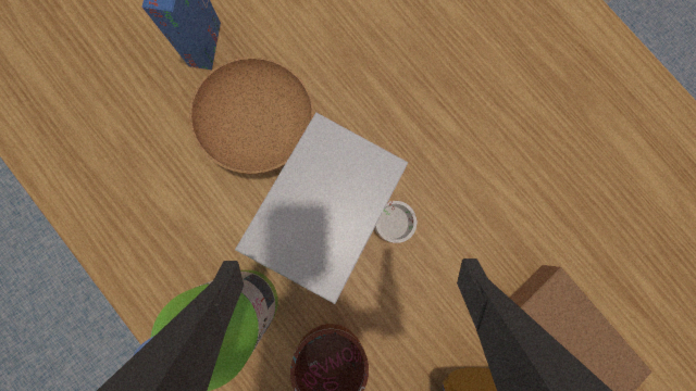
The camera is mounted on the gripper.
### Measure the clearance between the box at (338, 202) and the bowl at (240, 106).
About 0.007 metres

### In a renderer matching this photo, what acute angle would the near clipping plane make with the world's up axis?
About 81°

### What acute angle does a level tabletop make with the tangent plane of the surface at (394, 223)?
About 0°

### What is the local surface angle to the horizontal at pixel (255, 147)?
About 0°

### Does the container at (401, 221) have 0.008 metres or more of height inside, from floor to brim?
Yes

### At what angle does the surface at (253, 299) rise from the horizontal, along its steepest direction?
About 90°

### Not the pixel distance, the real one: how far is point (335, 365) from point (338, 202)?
About 0.154 metres

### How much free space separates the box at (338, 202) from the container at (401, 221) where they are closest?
About 0.005 metres

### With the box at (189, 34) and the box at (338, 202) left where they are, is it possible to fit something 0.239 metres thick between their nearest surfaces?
No

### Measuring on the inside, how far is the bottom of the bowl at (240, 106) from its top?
About 0.024 metres

